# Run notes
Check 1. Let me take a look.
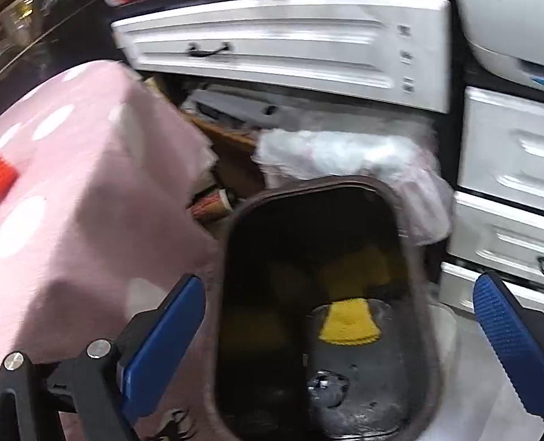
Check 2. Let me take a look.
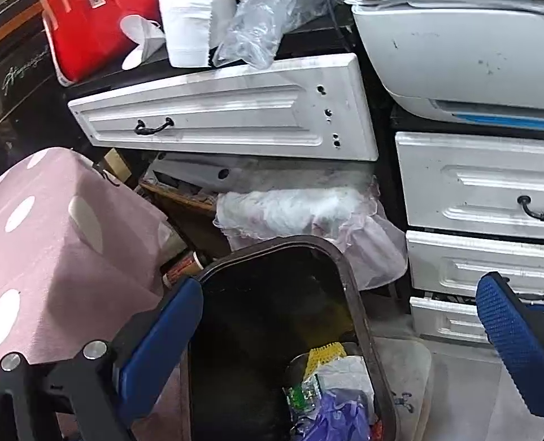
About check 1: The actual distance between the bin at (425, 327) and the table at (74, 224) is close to 290 mm.
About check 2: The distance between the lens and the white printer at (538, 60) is 197 mm.
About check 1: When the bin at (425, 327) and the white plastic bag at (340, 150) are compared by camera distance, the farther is the white plastic bag.
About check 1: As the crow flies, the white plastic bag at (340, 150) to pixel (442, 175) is 163 mm.
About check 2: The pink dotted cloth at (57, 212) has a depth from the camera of 353 mm.
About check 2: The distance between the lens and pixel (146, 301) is 387 mm.
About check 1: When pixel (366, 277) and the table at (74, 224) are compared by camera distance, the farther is pixel (366, 277).
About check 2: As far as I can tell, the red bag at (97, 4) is 550 mm from the camera.
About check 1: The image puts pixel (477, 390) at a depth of 612 mm.
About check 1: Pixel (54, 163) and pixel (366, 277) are 462 mm apart.
